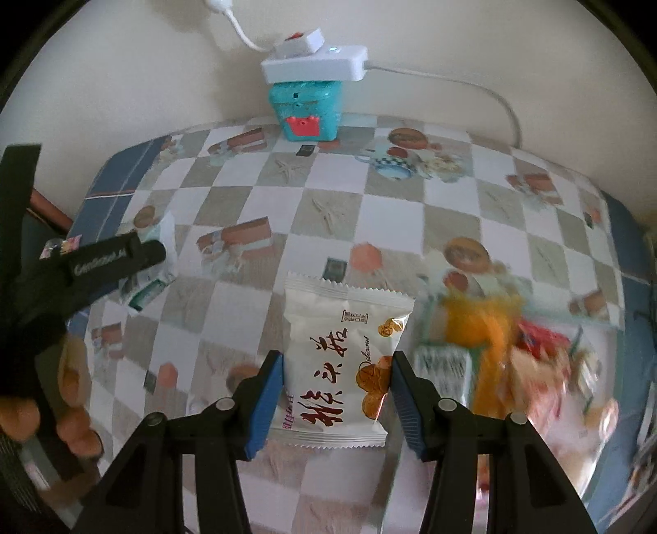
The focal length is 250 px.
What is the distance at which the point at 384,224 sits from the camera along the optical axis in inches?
9.67

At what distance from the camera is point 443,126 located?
0.280 m

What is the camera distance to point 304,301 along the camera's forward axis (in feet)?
0.393

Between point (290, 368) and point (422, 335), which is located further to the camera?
point (422, 335)

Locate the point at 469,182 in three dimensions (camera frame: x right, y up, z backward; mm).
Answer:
(163, 128, -252)

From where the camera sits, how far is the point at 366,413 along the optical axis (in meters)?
0.109

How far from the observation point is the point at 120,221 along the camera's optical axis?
30.1 cm

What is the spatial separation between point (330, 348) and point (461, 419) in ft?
0.212

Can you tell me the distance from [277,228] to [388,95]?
239 mm

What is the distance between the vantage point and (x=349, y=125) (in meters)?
0.297

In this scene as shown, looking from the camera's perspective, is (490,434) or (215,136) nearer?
(490,434)

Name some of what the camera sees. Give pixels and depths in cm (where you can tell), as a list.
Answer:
- white packet [341,366]: 11.1 cm
- white power strip [314,66]
- checked tablecloth [329,214]: 25.5 cm
- teal box [306,111]: 23.7 cm
- tabletop [370,230]: 24.5 cm

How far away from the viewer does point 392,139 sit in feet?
0.923

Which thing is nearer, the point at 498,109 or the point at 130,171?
the point at 498,109

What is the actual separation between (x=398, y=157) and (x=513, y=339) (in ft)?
0.782

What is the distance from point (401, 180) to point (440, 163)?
6.4cm

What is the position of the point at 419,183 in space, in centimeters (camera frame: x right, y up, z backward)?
(9.8, 12.0, -25.7)

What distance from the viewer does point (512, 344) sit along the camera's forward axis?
14.9 cm
